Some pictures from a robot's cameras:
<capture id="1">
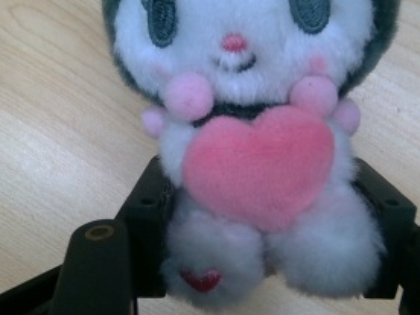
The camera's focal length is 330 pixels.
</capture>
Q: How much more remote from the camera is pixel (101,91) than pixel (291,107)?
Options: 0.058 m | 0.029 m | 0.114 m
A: 0.114 m
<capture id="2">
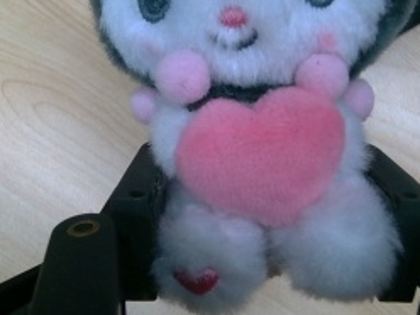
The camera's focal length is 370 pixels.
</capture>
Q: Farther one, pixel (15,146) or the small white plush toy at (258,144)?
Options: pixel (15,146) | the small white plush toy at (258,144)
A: pixel (15,146)
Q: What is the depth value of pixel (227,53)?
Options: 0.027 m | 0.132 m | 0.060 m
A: 0.060 m
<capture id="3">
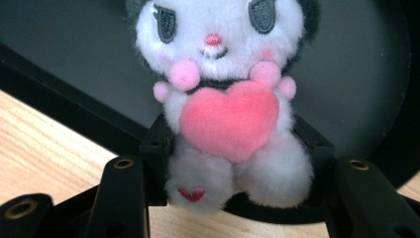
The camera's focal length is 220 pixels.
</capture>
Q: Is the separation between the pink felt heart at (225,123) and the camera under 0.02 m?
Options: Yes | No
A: No
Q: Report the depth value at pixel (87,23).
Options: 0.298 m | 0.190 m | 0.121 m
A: 0.121 m
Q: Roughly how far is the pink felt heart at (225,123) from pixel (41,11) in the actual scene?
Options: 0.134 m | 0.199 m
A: 0.134 m
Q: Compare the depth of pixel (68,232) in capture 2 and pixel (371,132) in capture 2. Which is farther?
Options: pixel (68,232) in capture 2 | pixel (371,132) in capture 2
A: pixel (371,132) in capture 2
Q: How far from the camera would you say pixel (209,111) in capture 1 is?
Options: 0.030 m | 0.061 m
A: 0.061 m
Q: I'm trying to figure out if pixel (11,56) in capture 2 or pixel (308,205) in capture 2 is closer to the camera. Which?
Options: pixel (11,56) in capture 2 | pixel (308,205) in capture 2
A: pixel (308,205) in capture 2
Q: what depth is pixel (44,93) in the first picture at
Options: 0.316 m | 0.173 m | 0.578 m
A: 0.173 m
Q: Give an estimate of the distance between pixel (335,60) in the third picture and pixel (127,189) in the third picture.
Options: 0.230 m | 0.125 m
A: 0.125 m
